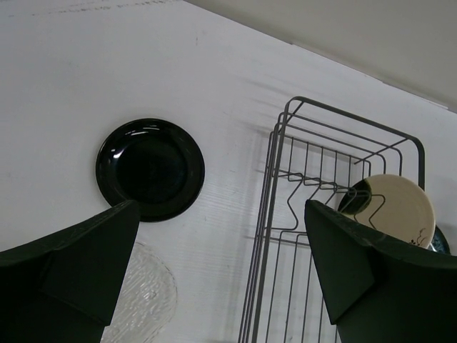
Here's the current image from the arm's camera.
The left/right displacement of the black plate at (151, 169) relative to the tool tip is 10.9 cm left.
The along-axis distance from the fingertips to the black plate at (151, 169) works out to 18.1 cm.
